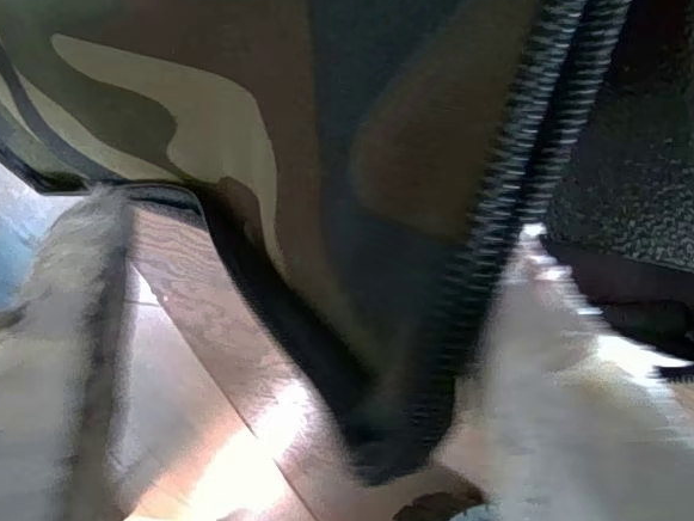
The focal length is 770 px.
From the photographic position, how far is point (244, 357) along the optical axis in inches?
30.32

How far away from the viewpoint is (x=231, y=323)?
2.403 ft

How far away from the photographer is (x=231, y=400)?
2.839 feet

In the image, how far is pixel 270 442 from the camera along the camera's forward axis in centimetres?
86.6
